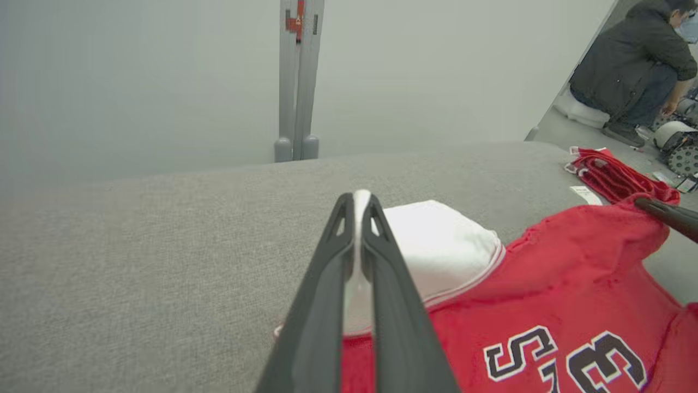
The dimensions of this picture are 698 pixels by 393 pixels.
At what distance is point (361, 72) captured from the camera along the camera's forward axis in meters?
0.61

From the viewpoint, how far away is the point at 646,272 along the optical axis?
0.936ft

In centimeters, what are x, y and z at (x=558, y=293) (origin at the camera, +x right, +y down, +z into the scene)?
(19.3, 10.1, 24.1)

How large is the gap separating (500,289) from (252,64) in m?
0.54

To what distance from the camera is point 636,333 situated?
0.732 feet

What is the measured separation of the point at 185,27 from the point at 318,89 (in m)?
0.27

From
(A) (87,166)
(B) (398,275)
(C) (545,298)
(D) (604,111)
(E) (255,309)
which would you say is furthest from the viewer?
(D) (604,111)

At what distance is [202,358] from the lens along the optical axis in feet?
0.53

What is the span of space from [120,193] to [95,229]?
53 millimetres

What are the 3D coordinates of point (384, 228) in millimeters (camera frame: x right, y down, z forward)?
(11, 14, 88)

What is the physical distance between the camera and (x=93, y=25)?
379 mm

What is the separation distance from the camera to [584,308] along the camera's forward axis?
0.23 metres

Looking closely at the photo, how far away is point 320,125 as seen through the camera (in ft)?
2.17

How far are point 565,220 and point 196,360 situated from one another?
37.0 cm

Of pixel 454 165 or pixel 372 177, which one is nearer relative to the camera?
pixel 372 177

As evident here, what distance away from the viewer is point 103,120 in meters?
0.46

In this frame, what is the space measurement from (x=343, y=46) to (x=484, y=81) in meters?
0.47

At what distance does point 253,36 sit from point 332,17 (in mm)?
157

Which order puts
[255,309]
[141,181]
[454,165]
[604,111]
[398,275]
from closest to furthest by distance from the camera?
[398,275], [255,309], [141,181], [454,165], [604,111]

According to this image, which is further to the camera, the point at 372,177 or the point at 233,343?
the point at 372,177

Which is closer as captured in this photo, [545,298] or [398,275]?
[398,275]

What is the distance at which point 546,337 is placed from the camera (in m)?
0.21

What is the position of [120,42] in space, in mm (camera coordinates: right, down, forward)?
(-371, -230, 406)
